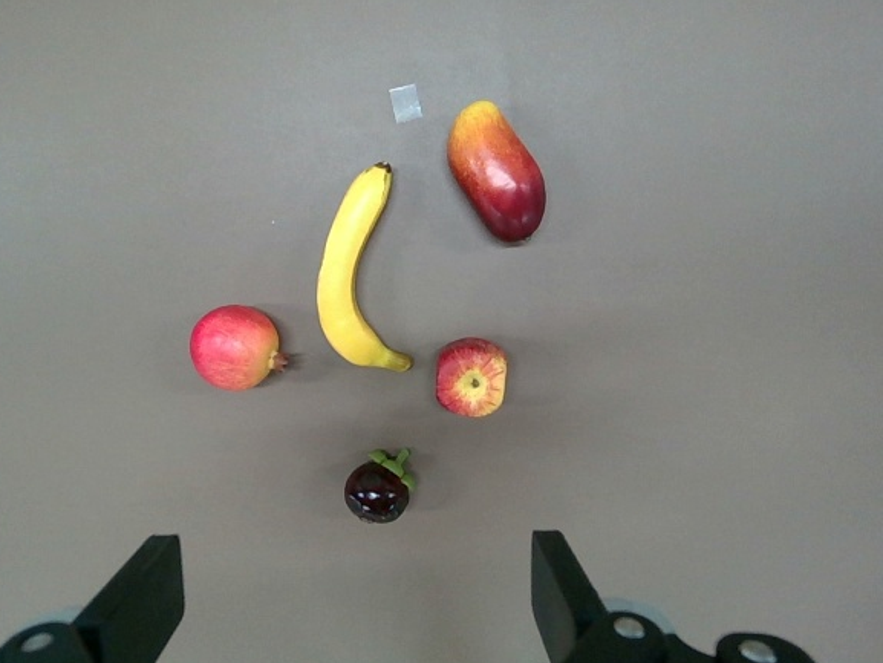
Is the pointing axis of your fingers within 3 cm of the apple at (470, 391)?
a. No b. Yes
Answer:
a
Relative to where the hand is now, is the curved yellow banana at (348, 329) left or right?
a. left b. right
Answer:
a
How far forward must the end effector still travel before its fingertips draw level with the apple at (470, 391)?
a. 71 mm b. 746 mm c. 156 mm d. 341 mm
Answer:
d
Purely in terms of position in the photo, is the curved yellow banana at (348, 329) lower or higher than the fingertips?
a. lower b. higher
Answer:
b
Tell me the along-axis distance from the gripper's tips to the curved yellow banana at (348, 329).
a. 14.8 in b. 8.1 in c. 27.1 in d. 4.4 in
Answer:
a
